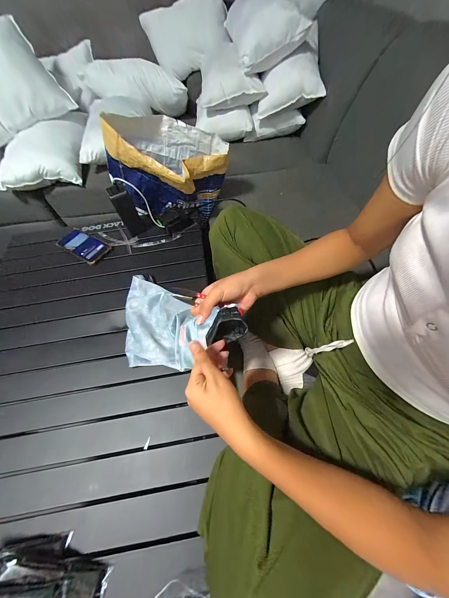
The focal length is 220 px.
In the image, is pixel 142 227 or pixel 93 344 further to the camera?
pixel 142 227

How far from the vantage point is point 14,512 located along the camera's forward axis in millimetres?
337

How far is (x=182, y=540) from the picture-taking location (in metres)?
0.310

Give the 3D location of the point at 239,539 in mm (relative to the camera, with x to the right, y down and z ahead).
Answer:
(17, 268, 240)

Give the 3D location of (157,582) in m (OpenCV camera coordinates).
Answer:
(-0.090, 0.382, 0.289)

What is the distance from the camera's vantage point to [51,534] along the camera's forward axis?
0.318m

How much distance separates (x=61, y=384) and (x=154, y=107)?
51.66 inches

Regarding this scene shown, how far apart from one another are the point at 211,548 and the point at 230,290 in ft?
1.070

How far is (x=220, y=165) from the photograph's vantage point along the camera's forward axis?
0.642 meters

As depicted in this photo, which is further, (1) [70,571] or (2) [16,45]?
(2) [16,45]

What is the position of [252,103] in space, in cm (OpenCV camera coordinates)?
(11.9, -82.2, 90.5)

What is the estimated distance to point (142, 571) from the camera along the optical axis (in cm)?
29.5

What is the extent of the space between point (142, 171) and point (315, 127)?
828mm

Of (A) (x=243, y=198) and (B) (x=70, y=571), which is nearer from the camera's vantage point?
(B) (x=70, y=571)

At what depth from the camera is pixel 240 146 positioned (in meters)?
1.005

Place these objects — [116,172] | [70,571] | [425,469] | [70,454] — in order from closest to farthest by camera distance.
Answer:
[70,571]
[425,469]
[70,454]
[116,172]

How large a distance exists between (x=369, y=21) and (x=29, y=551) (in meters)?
1.734

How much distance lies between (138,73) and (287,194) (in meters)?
0.868

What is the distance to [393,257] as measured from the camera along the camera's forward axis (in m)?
0.260

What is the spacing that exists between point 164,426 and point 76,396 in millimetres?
189

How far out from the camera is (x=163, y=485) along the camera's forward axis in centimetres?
34.5

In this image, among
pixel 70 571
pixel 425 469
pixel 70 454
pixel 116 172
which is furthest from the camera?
pixel 116 172

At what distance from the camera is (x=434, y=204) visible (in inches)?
7.81
